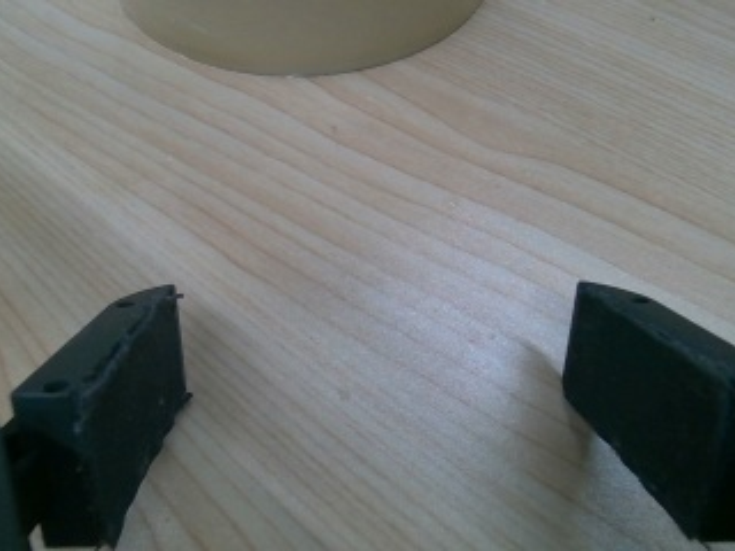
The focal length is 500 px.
point (5,320) camera depth (meters) = 0.105
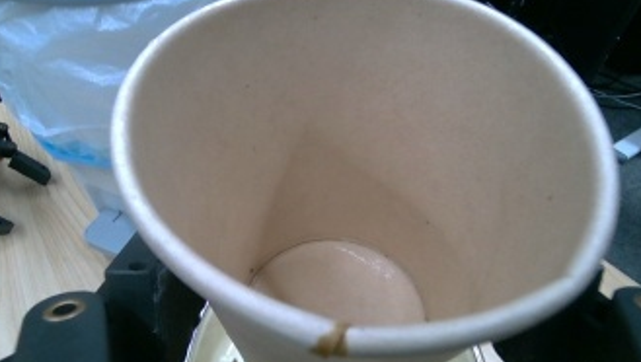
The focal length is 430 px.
point (26,248) camera depth (meters) = 0.379
